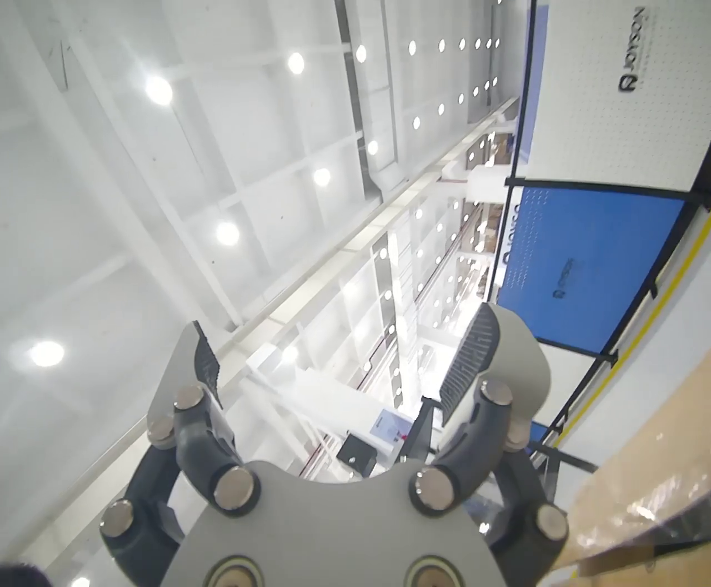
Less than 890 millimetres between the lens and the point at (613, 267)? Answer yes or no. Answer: no
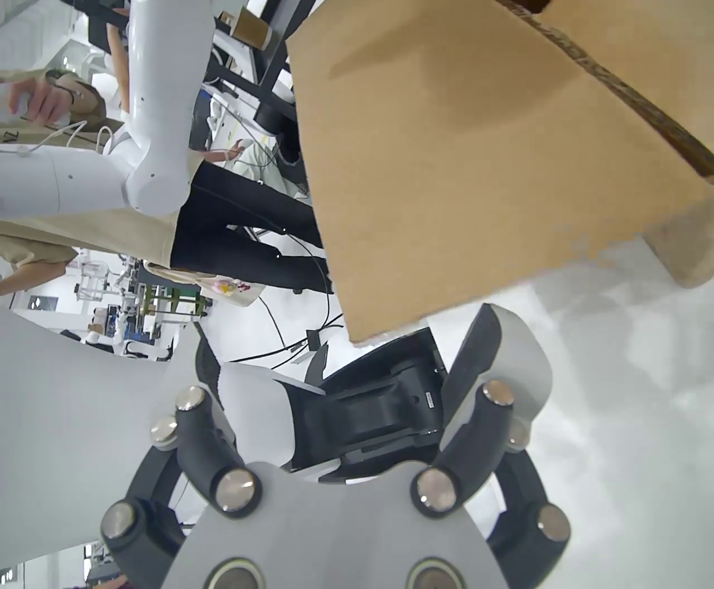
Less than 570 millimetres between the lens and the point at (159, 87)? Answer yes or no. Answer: yes
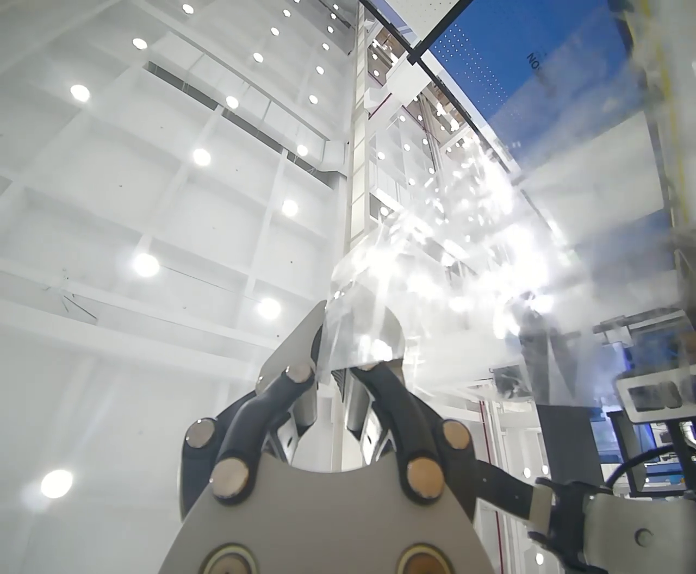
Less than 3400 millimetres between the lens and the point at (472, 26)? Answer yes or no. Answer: yes
